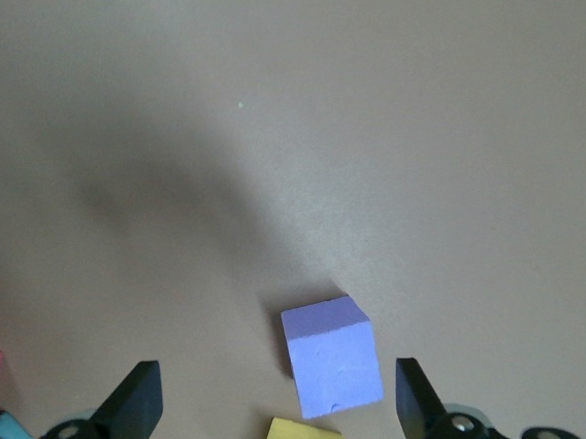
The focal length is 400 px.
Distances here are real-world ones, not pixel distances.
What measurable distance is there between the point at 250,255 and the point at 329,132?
0.11 meters

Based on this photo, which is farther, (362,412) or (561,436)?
(362,412)

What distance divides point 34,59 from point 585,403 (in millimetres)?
530

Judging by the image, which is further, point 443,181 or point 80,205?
point 443,181

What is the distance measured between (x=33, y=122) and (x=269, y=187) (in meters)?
0.17

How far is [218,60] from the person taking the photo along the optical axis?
0.29 m

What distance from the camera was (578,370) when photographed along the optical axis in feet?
1.14

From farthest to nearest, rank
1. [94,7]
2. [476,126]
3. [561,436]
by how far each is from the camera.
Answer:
[476,126], [94,7], [561,436]

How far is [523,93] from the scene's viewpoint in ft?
1.05

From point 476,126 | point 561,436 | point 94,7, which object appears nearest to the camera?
point 561,436

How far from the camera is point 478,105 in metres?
0.32

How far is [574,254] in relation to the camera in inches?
13.31

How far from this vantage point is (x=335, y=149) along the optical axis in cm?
30.9

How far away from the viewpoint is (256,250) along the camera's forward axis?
30.9 cm

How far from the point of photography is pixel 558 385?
0.35 meters

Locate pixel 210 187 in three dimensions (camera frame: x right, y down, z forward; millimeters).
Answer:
(-61, -24, 301)

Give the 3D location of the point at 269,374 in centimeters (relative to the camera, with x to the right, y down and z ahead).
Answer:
(-1.8, 12.4, 31.9)

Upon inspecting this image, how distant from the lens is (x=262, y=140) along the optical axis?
302mm

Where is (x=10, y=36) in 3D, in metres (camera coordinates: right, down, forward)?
(-0.194, -0.126, 0.279)

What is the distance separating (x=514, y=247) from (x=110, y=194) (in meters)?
0.33

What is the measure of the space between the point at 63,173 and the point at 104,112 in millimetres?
53

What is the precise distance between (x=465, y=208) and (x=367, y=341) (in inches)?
5.58

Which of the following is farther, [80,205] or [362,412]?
[362,412]
